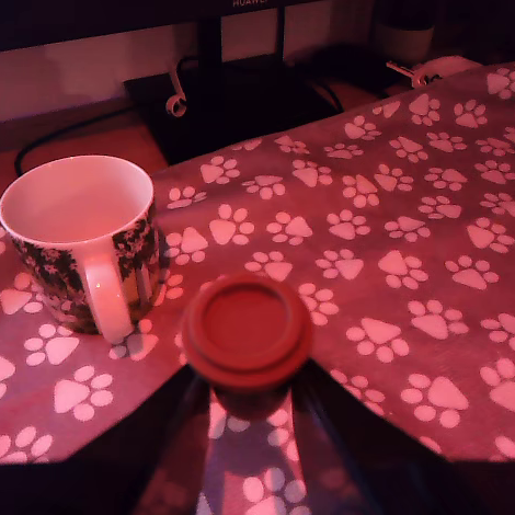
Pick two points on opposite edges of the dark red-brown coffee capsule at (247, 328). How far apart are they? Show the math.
Real size ≈ 2.8 cm
Opposite edges: (247, 274), (247, 392)
Apparent size = 392 - 274 = 118 px
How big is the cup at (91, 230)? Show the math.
Real size ≈ 10.6 cm
Opposite edges: (53, 161), (139, 318)
Apparent size = √((139 - 53)² + (318 - 161)²) = 179 px
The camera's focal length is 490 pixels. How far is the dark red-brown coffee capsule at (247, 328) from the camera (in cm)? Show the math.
Depth = focal length × real size / apparent size = 490 × 2.8 / 118 = 11.6 cm
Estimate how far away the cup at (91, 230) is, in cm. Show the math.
Depth = focal length × real size / apparent size = 490 × 10.6 / 179 = 29.0 cm
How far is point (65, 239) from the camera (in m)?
0.317
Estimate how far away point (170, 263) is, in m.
0.341
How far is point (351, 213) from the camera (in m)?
0.376
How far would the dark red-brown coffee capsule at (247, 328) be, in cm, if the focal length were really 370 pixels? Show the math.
Depth = focal length × real size / apparent size = 370 × 2.8 / 118 = 8.8 cm
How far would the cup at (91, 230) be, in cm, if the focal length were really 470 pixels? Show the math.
Depth = focal length × real size / apparent size = 470 × 10.6 / 179 = 27.8 cm
